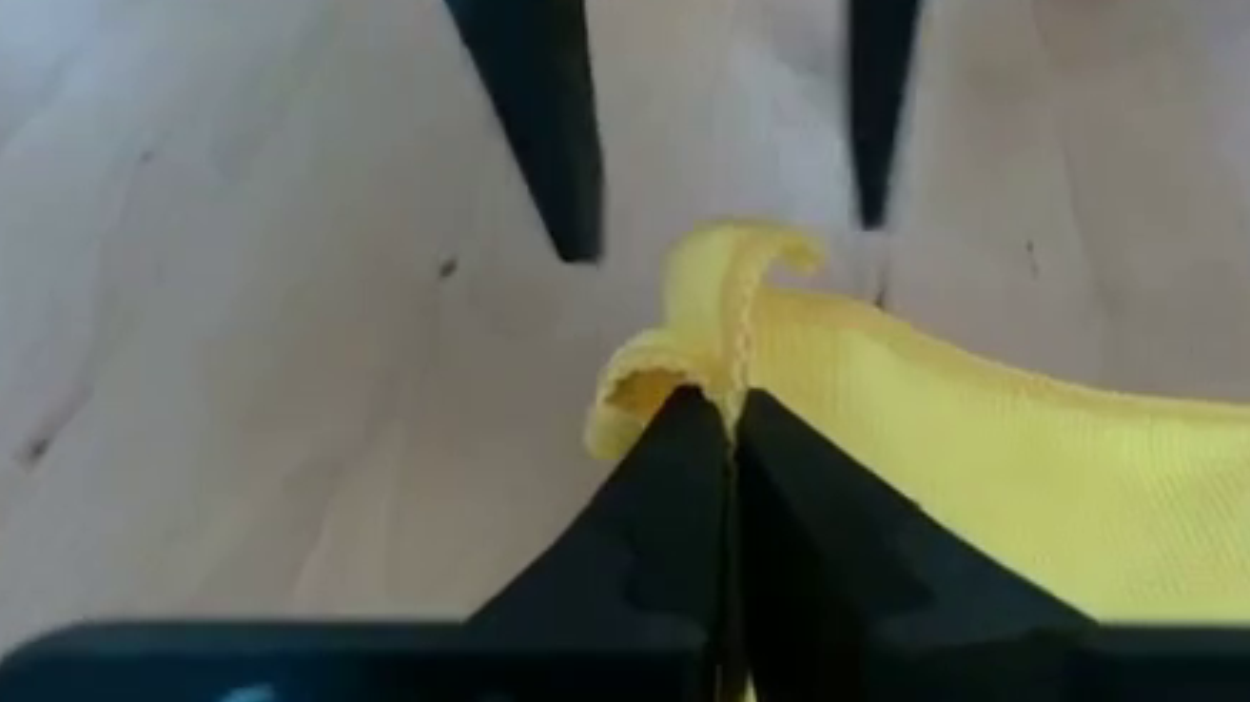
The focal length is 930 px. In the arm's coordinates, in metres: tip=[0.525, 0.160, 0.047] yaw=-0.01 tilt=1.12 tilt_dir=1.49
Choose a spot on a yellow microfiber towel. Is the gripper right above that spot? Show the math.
Yellow microfiber towel: pixel (1185, 512)
Spot straight below the gripper: (670, 619)
Error right in the picture ≈ 0.092 m
Error up in the picture ≈ 0.022 m
Picture right, in the arm's axes = (cos(yaw), sin(yaw)) = (cos(-0.01), sin(-0.01)) = (1.000, -0.010)
Picture up, in the arm's axes = (-sin(yaw), cos(yaw)) = (0.010, 1.000)
Move = error right × picture right + error up × picture up = 0.092 × (1.000, -0.010) + 0.022 × (0.010, 1.000) = (0.092, 0.021) m
New position = tip + move = (0.525, 0.160) + (0.092, 0.021) = (0.617, 0.181) m
Length of the move = √(0.092² + 0.021²) = 0.094 m
Lined up (within 0.02 m)? 0.094 ≥ 0.02, so no
